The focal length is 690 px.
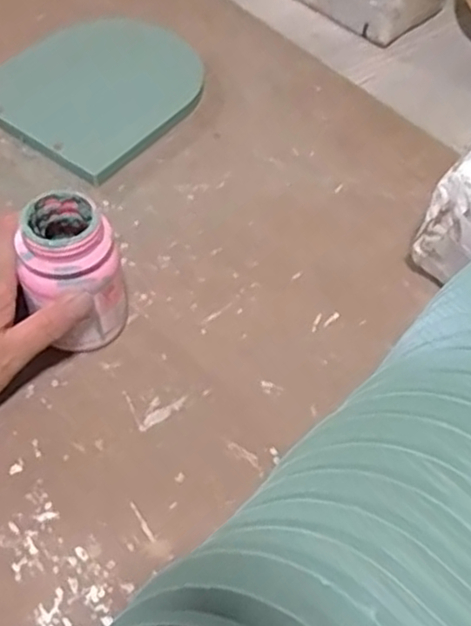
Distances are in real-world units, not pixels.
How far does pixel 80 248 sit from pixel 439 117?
361 millimetres

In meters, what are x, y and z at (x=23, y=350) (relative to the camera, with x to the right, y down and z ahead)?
(-0.114, 0.020, 0.372)

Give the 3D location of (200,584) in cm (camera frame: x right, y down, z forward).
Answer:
(-1.3, 10.2, 25.9)

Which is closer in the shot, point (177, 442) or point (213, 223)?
point (177, 442)

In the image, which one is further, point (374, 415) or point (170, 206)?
point (170, 206)

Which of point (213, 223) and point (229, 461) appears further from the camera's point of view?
point (213, 223)

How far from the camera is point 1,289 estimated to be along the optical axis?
1.226 feet

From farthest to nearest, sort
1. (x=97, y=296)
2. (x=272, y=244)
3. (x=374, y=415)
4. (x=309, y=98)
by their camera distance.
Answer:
(x=309, y=98), (x=272, y=244), (x=97, y=296), (x=374, y=415)

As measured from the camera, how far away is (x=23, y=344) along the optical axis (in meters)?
0.37

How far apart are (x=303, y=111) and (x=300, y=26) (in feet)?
0.48

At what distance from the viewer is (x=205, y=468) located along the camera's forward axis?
38.7 centimetres

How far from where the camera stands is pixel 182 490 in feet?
1.24

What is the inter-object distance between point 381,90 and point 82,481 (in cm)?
42.2

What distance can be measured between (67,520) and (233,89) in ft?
1.24

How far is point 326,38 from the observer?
0.65 m

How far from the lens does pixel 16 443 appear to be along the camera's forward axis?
1.281ft

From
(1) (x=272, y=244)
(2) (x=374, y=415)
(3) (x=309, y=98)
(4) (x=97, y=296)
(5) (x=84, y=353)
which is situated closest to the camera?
(2) (x=374, y=415)

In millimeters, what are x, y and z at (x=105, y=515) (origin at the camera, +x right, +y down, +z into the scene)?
(-69, 108, 369)

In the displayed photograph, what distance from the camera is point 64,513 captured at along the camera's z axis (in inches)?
14.50

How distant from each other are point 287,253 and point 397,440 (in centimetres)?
21.7

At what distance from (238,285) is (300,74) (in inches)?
9.50

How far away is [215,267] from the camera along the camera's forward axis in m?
0.47

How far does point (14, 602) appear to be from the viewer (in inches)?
13.46
